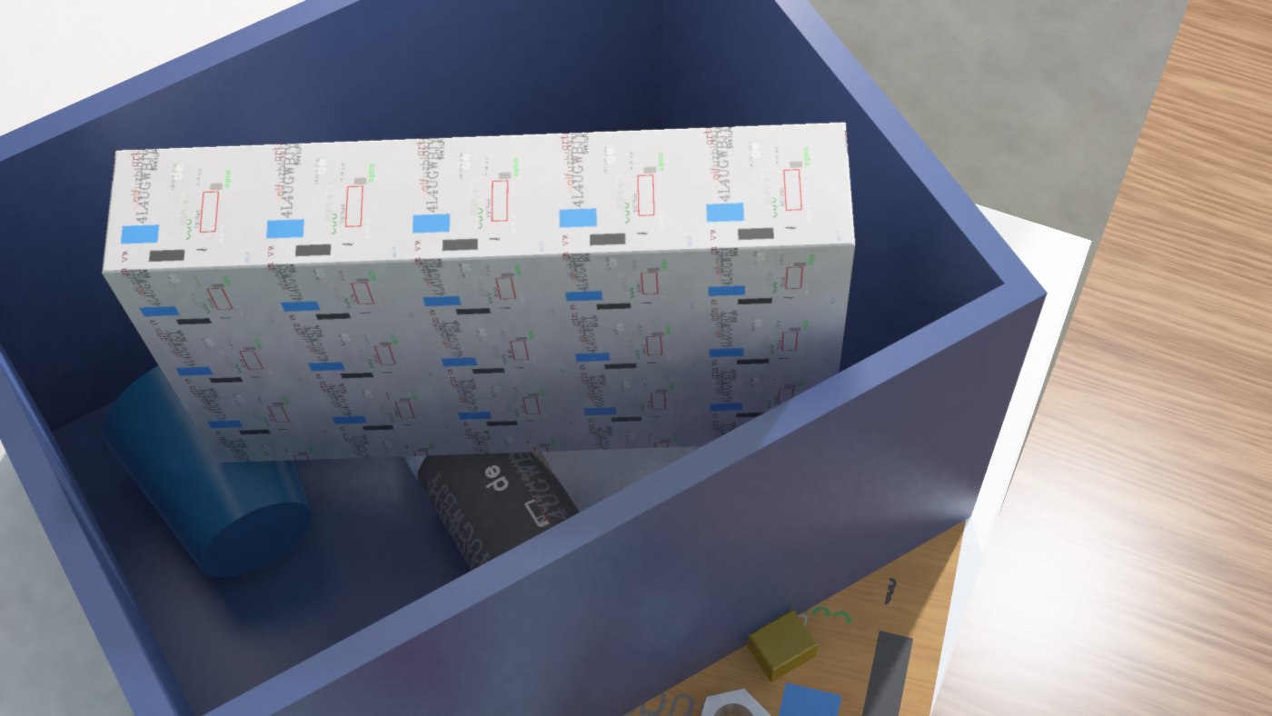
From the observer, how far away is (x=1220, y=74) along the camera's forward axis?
7.037 feet

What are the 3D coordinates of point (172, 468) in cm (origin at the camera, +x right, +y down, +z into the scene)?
(-22.3, 5.3, 93.4)

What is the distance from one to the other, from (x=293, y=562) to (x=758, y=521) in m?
0.27

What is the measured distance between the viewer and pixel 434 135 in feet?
3.29

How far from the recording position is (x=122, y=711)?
3.122ft

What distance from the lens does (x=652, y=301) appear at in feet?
2.58

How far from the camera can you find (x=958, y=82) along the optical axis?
4.504 feet

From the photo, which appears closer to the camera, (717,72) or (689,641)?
(689,641)

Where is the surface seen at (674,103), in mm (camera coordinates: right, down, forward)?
(21, -140, 1073)

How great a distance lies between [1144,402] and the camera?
76.49 inches

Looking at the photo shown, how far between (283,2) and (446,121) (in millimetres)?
228

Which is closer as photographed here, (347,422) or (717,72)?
(347,422)

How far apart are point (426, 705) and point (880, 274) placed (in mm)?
300

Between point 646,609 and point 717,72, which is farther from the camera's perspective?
point 717,72

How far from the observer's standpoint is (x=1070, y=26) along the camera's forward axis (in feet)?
4.21

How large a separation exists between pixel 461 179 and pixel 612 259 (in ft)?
0.23

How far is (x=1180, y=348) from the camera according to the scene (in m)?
1.97
